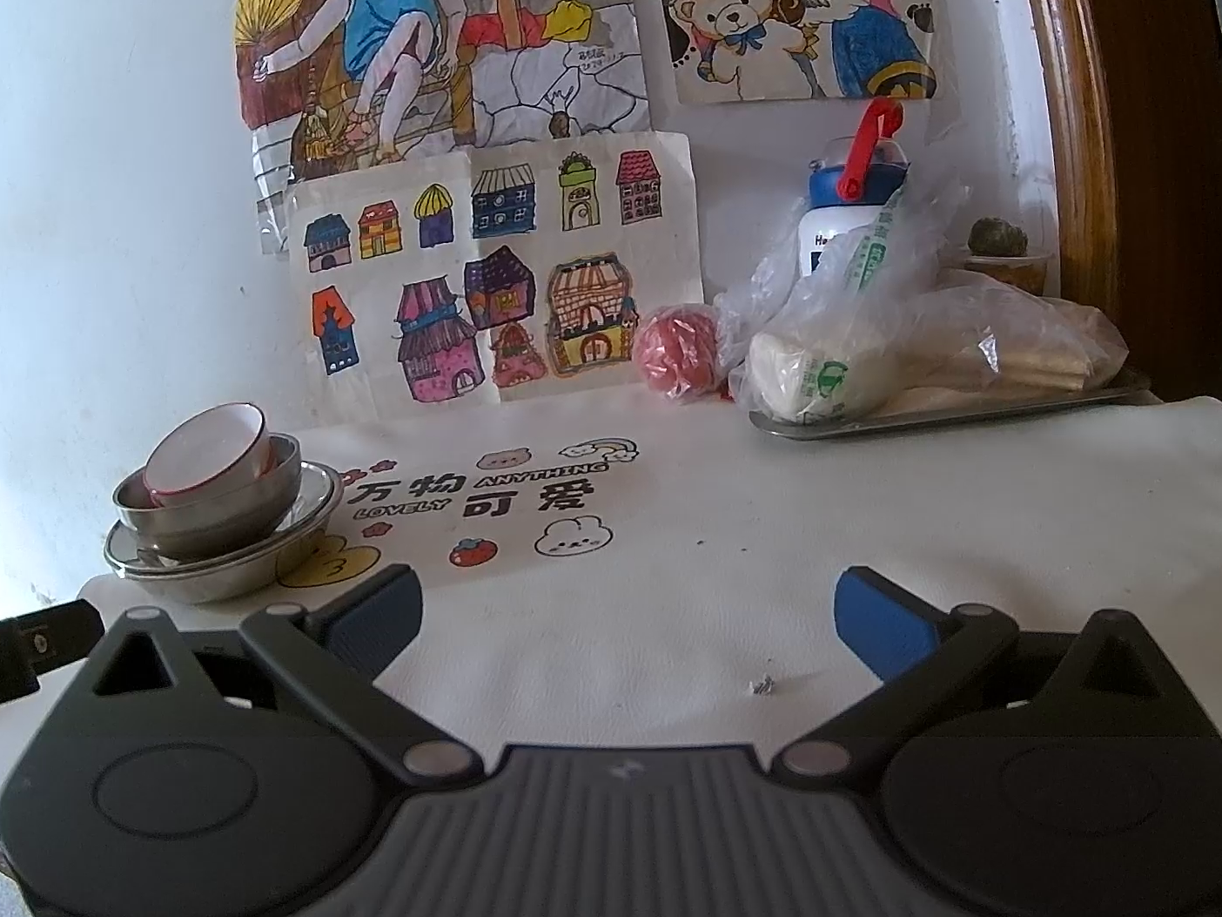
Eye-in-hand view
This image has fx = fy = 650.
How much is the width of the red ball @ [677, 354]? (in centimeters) 7.0 cm
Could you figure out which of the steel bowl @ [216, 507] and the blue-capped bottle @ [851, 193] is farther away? The blue-capped bottle
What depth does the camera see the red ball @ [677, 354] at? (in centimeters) 48.9 cm
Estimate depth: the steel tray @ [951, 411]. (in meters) 0.371 m
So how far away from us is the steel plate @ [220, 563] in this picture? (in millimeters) 275 mm
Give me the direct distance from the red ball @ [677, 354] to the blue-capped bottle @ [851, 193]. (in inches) 7.2 in
